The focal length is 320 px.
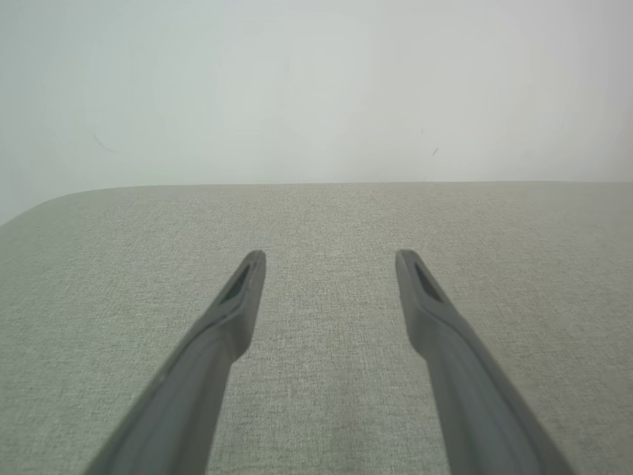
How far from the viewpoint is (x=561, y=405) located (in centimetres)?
16.6

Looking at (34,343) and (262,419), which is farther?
(34,343)

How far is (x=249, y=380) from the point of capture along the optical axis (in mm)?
181

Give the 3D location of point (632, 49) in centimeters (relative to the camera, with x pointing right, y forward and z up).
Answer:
(55.7, 52.3, 33.4)

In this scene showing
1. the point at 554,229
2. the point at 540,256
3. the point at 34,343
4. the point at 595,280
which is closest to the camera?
the point at 34,343

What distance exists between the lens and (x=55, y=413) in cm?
16.6

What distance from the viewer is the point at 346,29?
496 millimetres

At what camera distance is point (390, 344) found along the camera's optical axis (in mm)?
198

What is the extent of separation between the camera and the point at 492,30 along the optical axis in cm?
50.5

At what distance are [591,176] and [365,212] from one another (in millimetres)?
607

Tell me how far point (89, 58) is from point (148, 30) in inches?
4.06

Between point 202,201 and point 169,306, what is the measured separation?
0.179 m

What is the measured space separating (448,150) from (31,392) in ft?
2.107

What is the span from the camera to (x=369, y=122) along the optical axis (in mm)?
564

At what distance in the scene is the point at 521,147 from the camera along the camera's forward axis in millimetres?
600

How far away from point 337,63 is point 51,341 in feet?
1.682

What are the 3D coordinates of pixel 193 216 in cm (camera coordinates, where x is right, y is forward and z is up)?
(-13.0, 34.2, 2.2)

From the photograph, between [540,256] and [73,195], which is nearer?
[540,256]

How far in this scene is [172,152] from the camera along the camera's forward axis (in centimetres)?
56.4

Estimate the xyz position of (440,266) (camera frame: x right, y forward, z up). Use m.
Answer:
(0.104, 0.260, -0.025)

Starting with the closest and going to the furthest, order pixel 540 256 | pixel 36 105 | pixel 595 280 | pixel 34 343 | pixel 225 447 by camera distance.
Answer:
pixel 225 447
pixel 34 343
pixel 595 280
pixel 540 256
pixel 36 105

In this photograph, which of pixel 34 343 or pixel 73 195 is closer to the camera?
pixel 34 343

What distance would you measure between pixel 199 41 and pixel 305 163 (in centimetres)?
24.7
